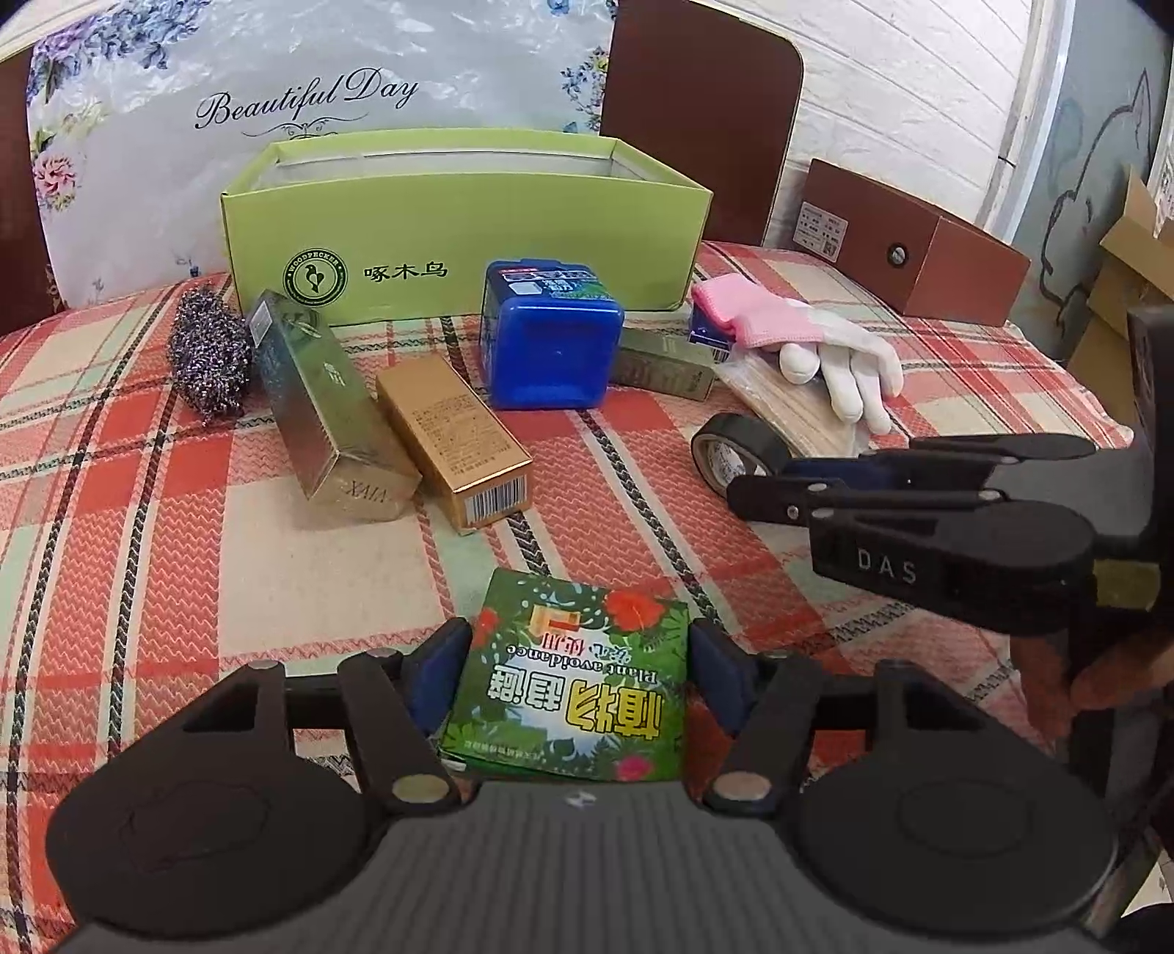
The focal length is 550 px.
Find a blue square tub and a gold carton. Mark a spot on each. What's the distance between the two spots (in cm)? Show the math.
Blue square tub: pixel (547, 341), depth ≈ 22.5 cm
Gold carton: pixel (456, 440), depth ≈ 19.0 cm
Gap in the image plane ≈ 5.5 cm
Depth gap = 22.5 - 19.0 = 3.5 cm
Straight-line distance = √(gap in the image plane² + depth gap²) = √(5.5² + 3.5²) = 6.5 cm
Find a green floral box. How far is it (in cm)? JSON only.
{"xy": [573, 690], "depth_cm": 13.4}
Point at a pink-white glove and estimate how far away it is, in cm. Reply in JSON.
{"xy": [815, 352], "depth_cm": 28.1}
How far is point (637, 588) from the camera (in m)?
0.185
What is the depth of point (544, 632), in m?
0.145
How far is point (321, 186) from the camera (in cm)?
21.6
